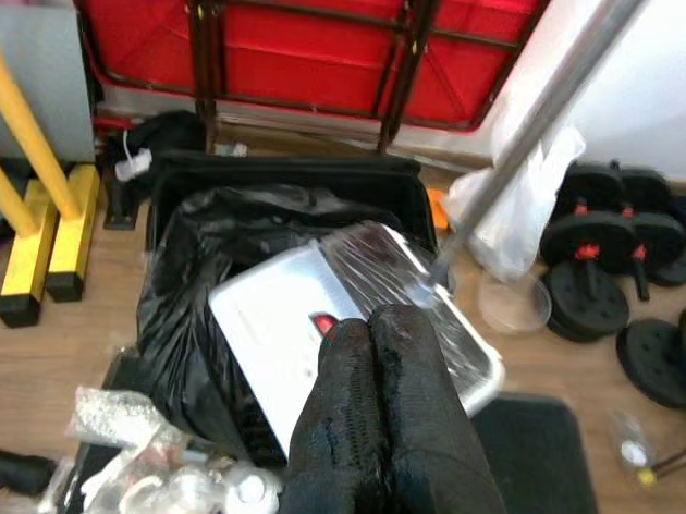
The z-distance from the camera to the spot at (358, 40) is 862 mm.
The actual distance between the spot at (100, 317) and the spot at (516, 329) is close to 891 mm.
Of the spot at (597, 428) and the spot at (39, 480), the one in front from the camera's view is the spot at (39, 480).
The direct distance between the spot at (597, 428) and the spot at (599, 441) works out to 26 mm.
